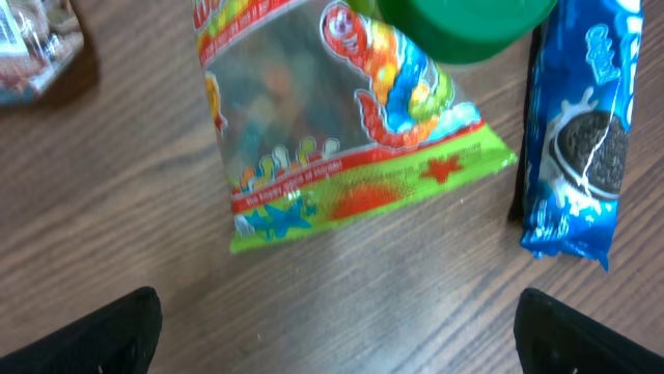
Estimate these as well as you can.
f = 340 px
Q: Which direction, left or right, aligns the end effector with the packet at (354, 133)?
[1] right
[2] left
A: 1
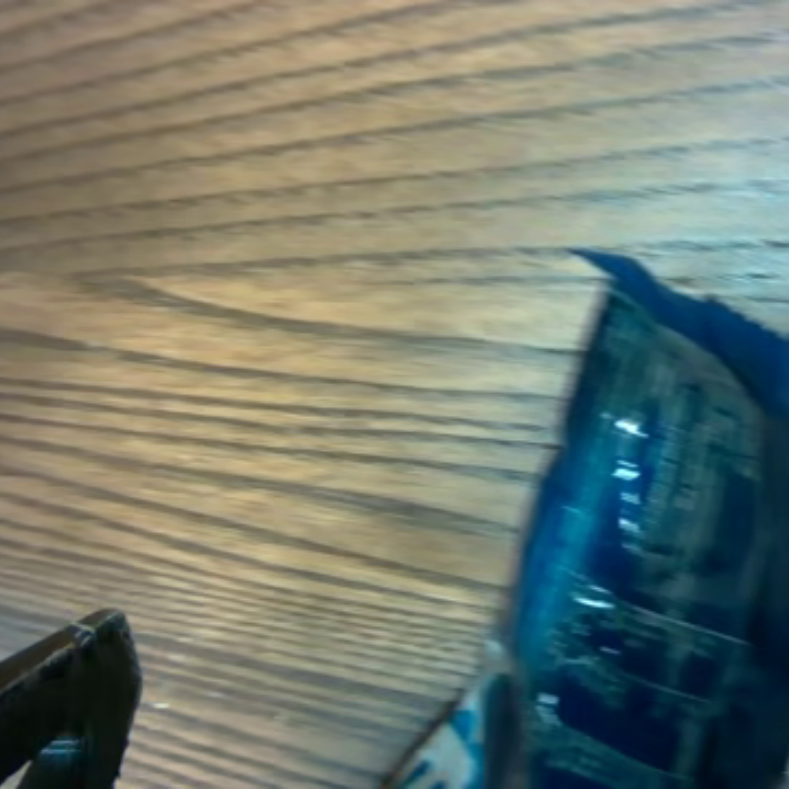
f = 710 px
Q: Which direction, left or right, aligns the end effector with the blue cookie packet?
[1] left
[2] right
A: 2
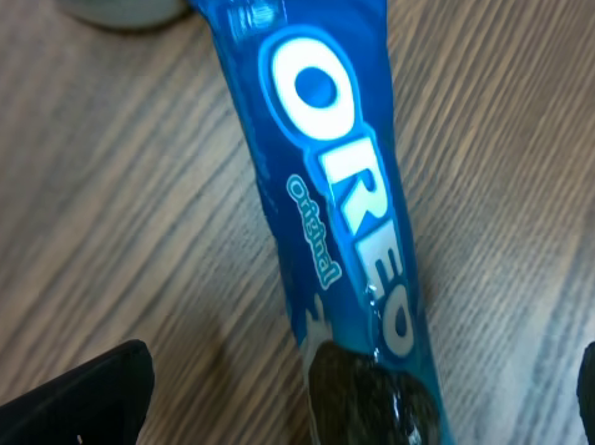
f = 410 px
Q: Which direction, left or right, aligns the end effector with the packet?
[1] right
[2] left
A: 2
